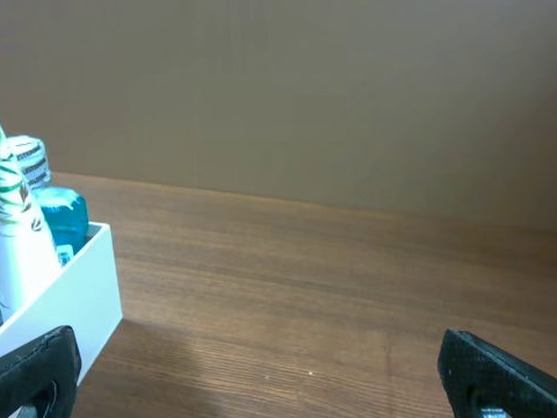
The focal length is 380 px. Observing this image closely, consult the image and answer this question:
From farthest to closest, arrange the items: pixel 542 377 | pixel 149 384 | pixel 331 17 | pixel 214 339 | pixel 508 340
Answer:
pixel 331 17, pixel 508 340, pixel 214 339, pixel 149 384, pixel 542 377

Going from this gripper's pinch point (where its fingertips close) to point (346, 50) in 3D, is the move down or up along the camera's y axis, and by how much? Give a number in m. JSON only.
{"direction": "up", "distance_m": 0.255}

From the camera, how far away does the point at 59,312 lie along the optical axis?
25.1 centimetres

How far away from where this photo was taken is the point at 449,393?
93mm

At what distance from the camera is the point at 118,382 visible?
0.294 meters

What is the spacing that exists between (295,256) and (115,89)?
1.280ft

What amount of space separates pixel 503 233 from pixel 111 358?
0.563m

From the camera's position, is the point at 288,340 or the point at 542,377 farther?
the point at 288,340

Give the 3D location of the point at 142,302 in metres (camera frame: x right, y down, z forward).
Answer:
(-0.139, 0.095, 0.381)

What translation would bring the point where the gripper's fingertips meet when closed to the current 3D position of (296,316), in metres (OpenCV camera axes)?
(0.021, 0.074, 0.287)

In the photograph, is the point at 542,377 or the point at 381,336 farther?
the point at 381,336

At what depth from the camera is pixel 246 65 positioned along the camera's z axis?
0.549m

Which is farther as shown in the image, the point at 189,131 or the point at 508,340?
the point at 189,131

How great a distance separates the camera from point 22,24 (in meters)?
0.561

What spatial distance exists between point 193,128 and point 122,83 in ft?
0.424

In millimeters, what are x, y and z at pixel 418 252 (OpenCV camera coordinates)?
(189, 59, 514)

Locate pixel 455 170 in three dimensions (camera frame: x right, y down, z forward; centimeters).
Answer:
(26.9, -5.9, 57.9)

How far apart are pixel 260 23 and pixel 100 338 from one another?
441 mm

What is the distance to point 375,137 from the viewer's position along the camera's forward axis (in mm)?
572

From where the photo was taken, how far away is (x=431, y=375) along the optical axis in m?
0.327

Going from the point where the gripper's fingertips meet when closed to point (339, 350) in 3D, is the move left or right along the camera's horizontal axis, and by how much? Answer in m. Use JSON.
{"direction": "right", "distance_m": 0.058}

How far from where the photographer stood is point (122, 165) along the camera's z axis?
2.122ft

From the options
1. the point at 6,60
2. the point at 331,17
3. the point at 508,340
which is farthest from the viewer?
the point at 6,60

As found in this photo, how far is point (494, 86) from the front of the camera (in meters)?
0.521

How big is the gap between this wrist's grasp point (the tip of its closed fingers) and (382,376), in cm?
26.7

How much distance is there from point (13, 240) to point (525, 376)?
0.252 meters

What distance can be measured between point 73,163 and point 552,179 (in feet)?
2.556
